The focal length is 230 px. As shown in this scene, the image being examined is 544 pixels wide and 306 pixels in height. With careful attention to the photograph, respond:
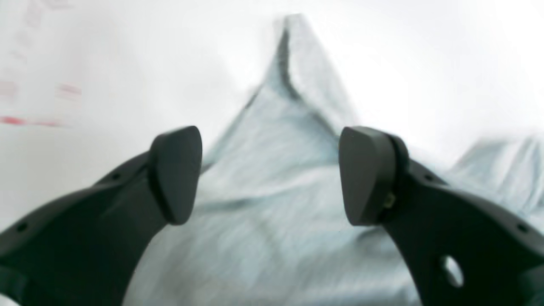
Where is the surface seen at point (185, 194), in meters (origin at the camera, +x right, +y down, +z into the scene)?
(-0.038, 0.016, 0.096)

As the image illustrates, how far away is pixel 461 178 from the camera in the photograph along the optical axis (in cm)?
25.7

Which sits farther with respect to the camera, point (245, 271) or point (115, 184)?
point (245, 271)

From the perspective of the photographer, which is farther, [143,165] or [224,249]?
[224,249]

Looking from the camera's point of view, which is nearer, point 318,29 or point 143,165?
point 143,165

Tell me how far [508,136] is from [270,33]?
1.011 feet

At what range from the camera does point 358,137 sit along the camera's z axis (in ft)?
0.299

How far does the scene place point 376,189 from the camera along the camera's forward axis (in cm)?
7.7

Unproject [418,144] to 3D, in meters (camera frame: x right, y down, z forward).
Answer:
(0.161, -0.012, 0.260)

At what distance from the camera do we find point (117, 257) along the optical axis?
0.067 m

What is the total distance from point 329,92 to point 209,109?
135 mm

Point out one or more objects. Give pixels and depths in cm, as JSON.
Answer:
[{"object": "white table", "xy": [424, 64], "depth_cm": 27.7}, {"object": "t-shirt", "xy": [272, 204], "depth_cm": 23.8}]

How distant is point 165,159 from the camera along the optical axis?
82mm

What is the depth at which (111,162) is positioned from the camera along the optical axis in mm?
232

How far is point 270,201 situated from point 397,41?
0.245 metres

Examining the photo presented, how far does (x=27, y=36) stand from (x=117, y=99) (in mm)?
129

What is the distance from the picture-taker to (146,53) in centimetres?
25.6

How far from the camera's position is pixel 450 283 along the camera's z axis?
60mm
